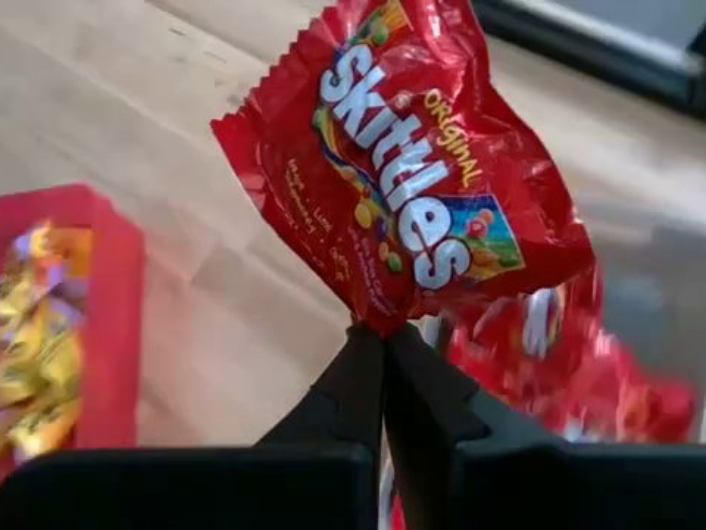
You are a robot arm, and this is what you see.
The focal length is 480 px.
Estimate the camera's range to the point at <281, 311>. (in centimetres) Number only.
33.4

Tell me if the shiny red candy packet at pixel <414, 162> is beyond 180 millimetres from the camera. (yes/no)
no

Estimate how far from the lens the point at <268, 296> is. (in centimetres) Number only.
33.8

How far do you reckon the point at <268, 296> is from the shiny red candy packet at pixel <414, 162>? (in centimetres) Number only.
26.0

